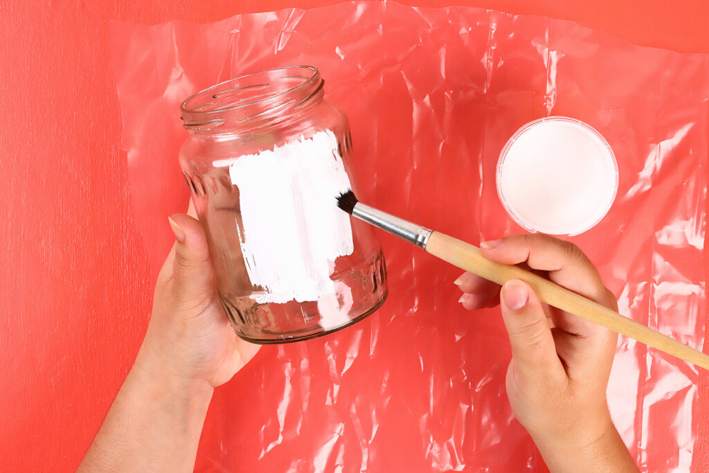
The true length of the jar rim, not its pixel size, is 3.2 in.
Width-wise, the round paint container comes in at 2.9 in.
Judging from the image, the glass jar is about 5.5 in long.
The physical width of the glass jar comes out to 3.2 in.
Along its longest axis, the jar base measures 3.2 in.
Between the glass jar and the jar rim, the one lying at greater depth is the jar rim.
